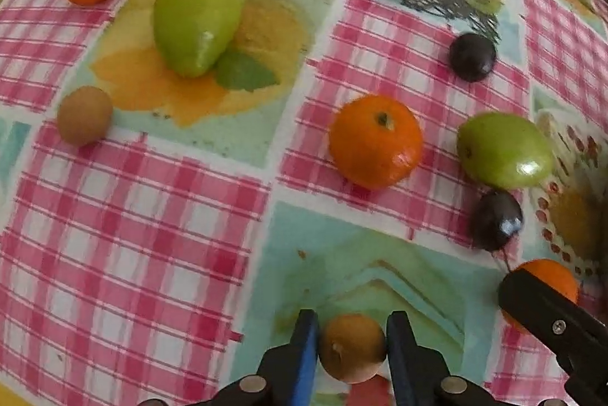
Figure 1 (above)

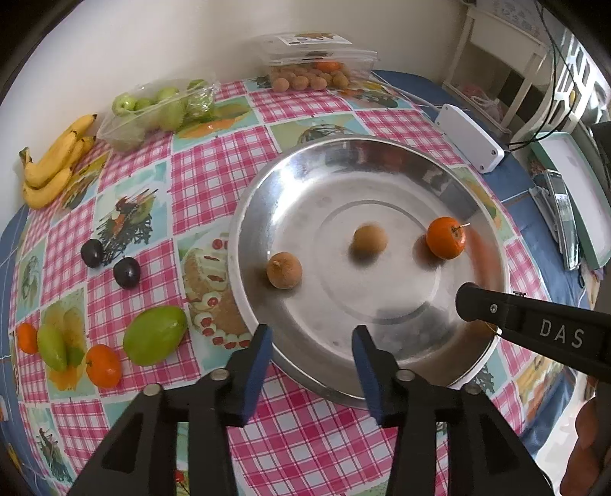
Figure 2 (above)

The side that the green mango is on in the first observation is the left.
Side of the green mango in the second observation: left.
